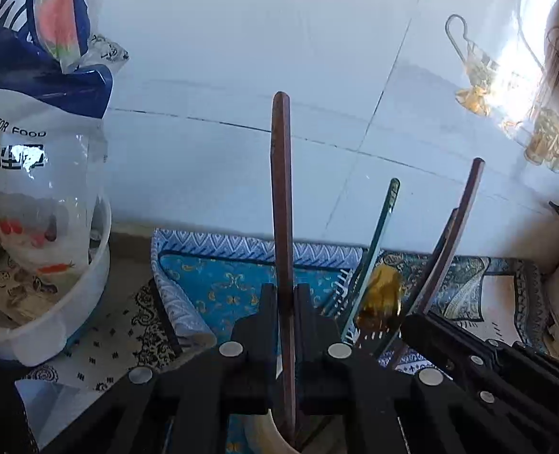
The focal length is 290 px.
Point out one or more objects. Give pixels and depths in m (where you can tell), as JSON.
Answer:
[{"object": "white tub", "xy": [63, 318], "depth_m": 0.149}, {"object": "printed bag", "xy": [29, 136]}, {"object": "white tiled wall", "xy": [240, 31], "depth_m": 0.182}, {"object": "brown chopstick", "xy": [283, 198]}]

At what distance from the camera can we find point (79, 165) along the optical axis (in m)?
0.143

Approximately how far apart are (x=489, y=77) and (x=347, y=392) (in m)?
0.298

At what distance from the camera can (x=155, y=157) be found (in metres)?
0.246

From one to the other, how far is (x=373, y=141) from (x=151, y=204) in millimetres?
226

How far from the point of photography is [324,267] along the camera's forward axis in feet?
1.085

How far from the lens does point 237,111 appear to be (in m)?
0.226

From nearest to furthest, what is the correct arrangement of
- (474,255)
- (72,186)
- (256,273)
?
1. (72,186)
2. (256,273)
3. (474,255)

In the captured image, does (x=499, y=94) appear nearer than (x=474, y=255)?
Yes

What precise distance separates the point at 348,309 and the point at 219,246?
161 millimetres

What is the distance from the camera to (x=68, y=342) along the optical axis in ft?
0.582

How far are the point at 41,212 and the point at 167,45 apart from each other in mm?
151

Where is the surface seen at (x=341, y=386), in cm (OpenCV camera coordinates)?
(1.6, 4.2, 6.8)

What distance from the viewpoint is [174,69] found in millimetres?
196

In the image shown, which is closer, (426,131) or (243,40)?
(243,40)

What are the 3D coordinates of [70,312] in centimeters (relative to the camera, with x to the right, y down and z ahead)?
(-14.3, 6.0, 15.8)

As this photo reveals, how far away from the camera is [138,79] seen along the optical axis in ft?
0.645

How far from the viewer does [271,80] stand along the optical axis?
210 millimetres
